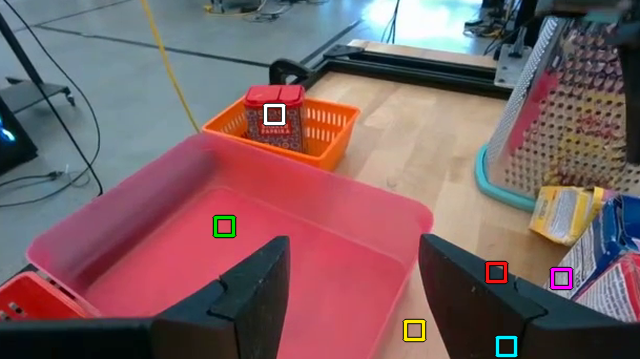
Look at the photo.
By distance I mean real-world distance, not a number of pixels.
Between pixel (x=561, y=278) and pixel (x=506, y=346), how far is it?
About 19.8 cm

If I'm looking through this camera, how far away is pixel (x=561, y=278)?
About 21.6 cm

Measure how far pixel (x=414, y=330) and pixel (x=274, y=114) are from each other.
About 25.4 cm

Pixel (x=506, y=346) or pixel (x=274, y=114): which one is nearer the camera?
Pixel (x=506, y=346)

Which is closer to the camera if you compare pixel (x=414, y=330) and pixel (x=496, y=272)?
Pixel (x=496, y=272)

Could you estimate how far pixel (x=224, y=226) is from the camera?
About 34.1 cm

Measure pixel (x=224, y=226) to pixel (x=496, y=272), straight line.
About 29.9 cm

